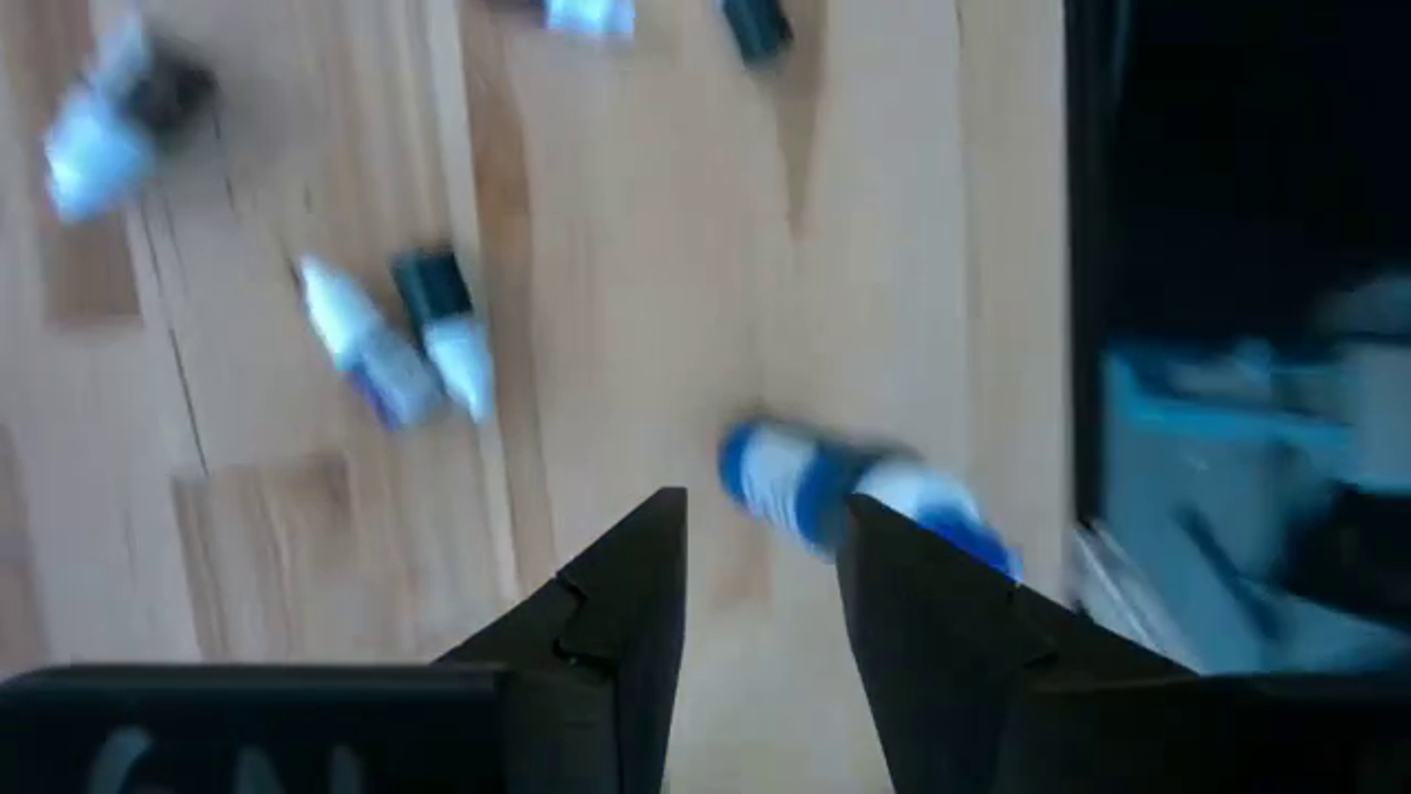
Operator: distance from camera to the cap at pixel <428, 279>, in cm?
Robot: about 19 centimeters
